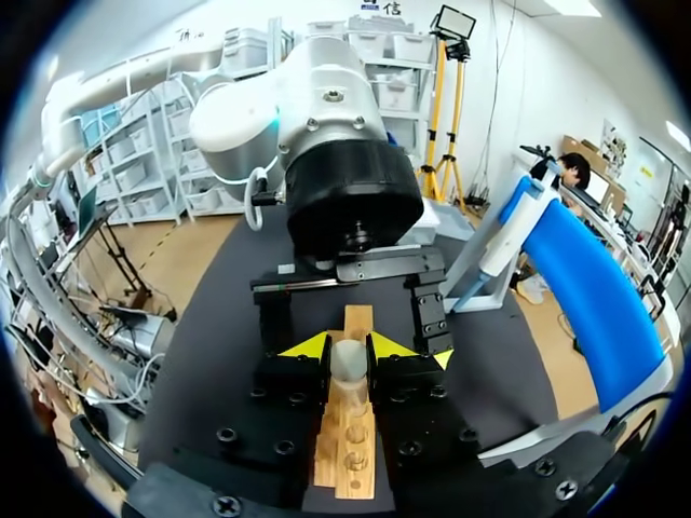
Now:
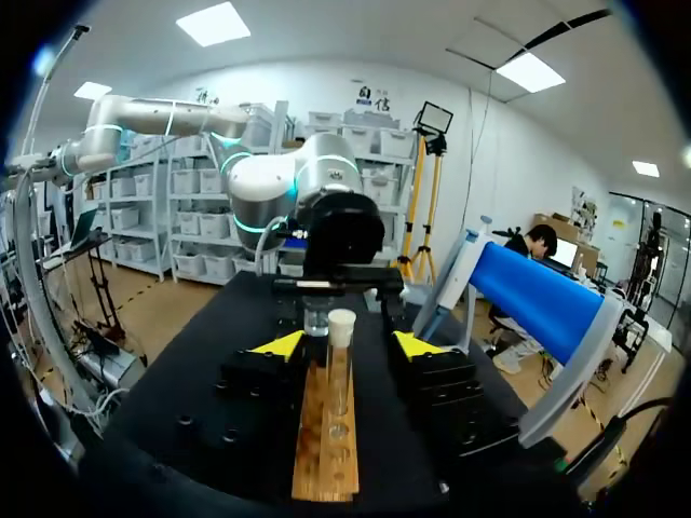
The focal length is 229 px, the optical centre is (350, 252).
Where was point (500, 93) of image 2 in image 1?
[527, 7]
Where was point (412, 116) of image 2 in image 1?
[429, 19]
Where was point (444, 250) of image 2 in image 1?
[469, 160]
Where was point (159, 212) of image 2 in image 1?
[163, 158]
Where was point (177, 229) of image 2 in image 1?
[185, 169]
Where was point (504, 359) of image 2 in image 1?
[528, 288]
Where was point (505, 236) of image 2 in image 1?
[534, 154]
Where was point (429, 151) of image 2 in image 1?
[450, 56]
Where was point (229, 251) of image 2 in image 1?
hidden
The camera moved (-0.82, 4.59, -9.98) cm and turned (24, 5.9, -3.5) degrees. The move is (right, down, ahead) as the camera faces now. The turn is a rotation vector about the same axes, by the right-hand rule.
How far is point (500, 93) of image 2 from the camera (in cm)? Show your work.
Match in image 1: (527, 7)
Lens distortion: too large to triangulate
Depth by eye ≈ 184.9 cm
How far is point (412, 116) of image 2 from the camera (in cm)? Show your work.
Match in image 1: (429, 19)
Lens distortion: too large to triangulate
Depth by eye ≈ 210.2 cm
